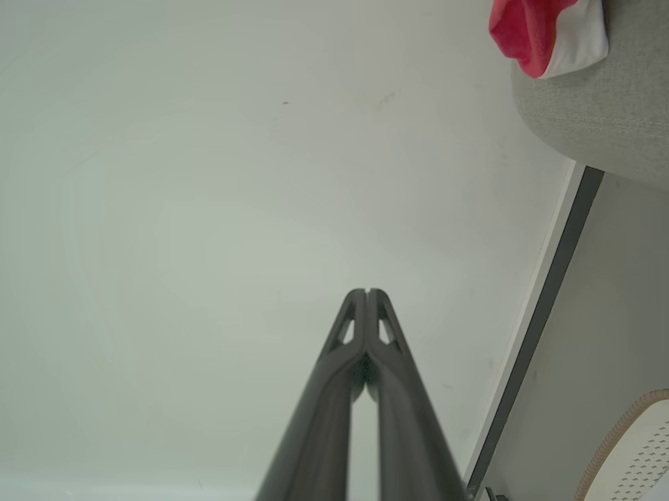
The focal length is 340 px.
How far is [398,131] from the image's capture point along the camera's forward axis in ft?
1.94

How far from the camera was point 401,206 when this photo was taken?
0.64 m

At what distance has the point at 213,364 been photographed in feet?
2.61

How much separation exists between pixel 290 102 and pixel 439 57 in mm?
250

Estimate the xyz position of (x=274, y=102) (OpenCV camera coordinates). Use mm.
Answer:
(-98, -240, 582)

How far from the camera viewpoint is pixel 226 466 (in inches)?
36.91

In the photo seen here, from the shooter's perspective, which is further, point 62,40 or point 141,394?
point 141,394

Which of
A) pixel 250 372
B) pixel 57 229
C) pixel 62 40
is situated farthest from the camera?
pixel 250 372

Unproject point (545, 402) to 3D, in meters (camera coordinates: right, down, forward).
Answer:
(0.483, 0.351, 0.706)

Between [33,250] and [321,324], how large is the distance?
0.57 metres

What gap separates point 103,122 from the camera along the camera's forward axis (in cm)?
60.1

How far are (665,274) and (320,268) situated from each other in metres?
0.59

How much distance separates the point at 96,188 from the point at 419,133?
575 millimetres

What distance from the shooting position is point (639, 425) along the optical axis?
13.53 inches

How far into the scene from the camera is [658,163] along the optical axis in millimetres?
198

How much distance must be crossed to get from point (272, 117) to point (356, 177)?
6.62 inches

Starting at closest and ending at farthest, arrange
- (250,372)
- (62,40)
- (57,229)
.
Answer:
(62,40), (57,229), (250,372)

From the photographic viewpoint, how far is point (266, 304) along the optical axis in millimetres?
732

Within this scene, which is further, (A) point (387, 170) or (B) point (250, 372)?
(B) point (250, 372)

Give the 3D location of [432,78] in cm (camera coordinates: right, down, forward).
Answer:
(15.8, -28.1, 55.8)

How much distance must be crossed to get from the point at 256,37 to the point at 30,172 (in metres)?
0.46

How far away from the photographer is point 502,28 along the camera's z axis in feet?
0.72
